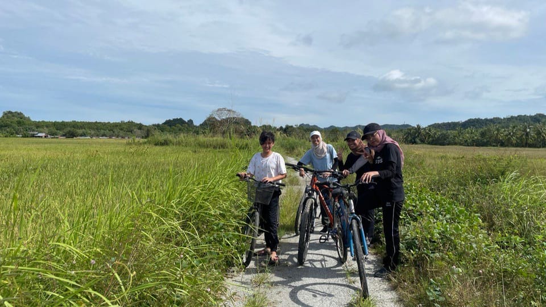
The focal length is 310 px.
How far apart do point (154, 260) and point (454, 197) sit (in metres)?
6.97

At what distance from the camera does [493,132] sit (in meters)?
75.4

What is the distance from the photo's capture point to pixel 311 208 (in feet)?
13.2

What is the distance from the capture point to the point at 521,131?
7275 cm

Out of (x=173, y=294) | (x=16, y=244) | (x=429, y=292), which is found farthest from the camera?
(x=429, y=292)

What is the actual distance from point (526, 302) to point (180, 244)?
339cm

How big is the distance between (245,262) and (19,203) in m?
2.35

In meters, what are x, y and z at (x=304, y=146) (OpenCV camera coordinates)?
(2.29, -0.48, 22.55)

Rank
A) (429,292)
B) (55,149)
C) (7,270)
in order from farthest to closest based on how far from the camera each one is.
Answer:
(55,149), (429,292), (7,270)

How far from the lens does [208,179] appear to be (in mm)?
4906

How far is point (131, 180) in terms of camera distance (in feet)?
16.6

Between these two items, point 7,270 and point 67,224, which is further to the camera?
point 67,224

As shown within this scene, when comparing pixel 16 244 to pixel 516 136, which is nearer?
pixel 16 244

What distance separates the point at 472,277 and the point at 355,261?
4.72 ft

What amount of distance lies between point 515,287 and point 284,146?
65.4ft

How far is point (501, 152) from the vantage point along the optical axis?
11.5m

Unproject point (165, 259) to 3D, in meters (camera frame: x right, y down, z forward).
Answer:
(-0.91, 0.90, 2.63)

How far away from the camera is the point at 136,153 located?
10992mm

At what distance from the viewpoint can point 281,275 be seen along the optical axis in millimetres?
3674

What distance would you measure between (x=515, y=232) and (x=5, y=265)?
20.2 feet

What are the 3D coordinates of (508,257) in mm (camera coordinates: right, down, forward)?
(2635, 1160, 3467)

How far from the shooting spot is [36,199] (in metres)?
3.35

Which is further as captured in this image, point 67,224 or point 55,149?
point 55,149
